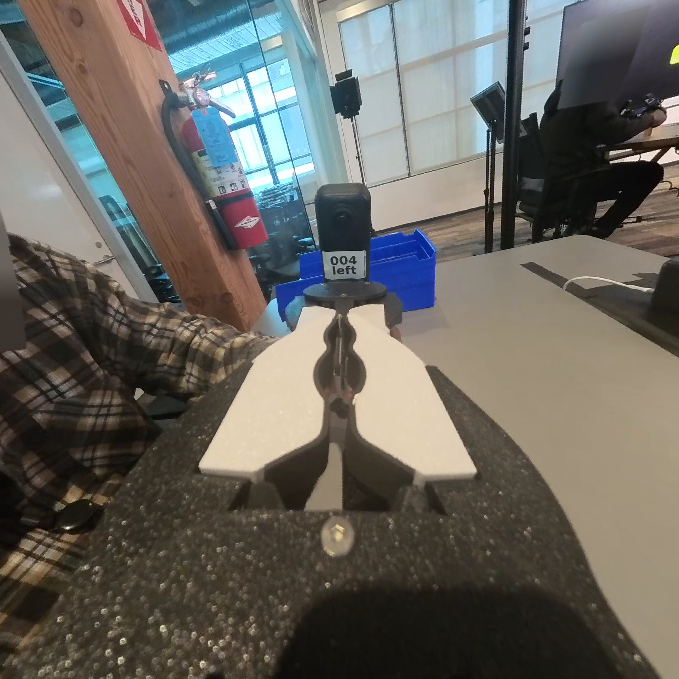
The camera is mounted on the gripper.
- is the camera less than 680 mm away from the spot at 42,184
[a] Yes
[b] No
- [b] No
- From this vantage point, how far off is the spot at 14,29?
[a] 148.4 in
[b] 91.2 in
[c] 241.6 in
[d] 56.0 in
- [b] 91.2 in
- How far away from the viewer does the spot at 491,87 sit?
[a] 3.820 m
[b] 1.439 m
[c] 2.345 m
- [b] 1.439 m
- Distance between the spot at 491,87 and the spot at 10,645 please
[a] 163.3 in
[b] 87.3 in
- [b] 87.3 in
